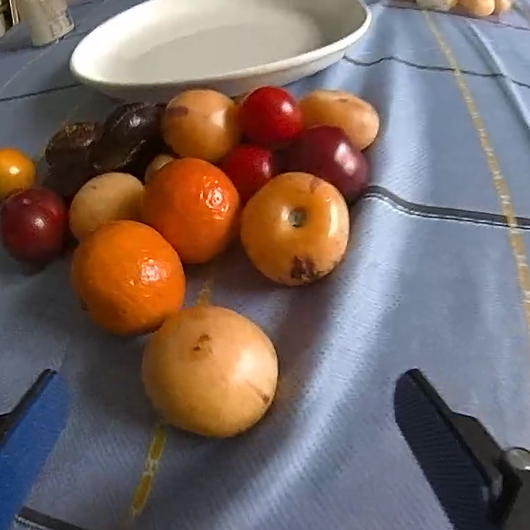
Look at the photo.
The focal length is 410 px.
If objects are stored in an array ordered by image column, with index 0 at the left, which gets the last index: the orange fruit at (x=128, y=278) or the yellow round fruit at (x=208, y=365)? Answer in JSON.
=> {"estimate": "the yellow round fruit"}
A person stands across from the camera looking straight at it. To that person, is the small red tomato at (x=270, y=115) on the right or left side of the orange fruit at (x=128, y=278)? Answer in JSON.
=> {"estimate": "left"}
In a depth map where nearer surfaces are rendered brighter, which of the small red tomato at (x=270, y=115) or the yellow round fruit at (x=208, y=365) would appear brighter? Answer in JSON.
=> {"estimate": "the yellow round fruit"}
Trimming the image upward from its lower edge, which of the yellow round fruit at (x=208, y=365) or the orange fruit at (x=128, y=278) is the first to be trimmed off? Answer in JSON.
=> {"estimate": "the yellow round fruit"}
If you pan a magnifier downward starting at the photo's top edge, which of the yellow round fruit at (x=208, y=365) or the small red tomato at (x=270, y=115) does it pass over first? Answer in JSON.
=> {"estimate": "the small red tomato"}
